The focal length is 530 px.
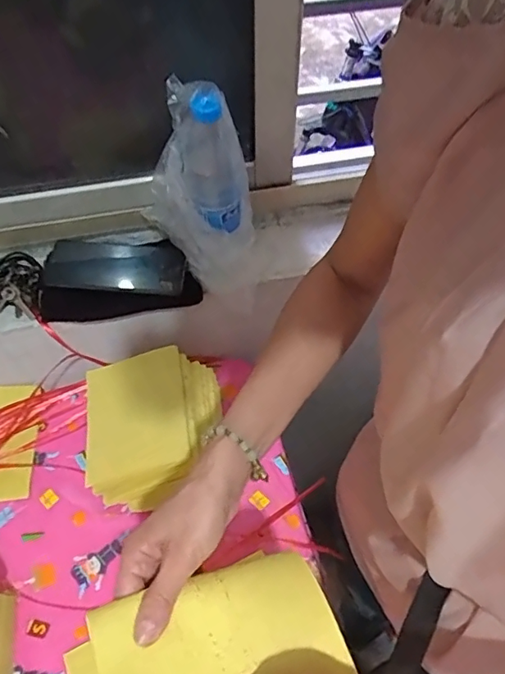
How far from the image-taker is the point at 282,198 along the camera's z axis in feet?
2.310

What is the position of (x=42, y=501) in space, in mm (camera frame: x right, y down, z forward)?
(-258, 201, 649)

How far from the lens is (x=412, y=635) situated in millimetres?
432

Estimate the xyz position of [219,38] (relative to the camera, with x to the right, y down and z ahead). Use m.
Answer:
(-0.033, -0.299, 0.531)

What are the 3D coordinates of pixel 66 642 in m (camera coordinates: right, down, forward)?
(-0.196, 0.322, 0.559)

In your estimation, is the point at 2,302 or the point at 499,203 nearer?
the point at 499,203

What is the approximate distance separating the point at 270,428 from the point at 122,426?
0.231 meters

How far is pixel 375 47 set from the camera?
136.2cm

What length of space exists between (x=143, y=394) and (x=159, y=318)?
0.114m

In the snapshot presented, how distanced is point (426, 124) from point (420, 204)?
0.045 metres

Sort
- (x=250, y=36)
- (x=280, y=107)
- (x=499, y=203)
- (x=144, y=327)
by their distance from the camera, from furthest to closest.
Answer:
(x=144, y=327)
(x=280, y=107)
(x=250, y=36)
(x=499, y=203)

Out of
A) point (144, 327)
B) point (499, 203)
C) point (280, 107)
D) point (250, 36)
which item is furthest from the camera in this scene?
point (144, 327)

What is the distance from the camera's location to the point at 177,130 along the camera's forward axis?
1.825ft

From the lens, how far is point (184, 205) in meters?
0.606

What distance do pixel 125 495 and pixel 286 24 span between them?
1.744ft

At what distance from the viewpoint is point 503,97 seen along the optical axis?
0.783 feet

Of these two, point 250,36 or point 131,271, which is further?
point 131,271

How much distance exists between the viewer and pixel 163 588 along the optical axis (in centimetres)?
35.6

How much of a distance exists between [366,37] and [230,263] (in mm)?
1065

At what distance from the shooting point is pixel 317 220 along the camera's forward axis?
2.426 feet

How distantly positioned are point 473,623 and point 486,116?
1.200ft

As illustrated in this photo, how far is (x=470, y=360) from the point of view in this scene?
263 millimetres

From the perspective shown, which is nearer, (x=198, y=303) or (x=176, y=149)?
(x=176, y=149)
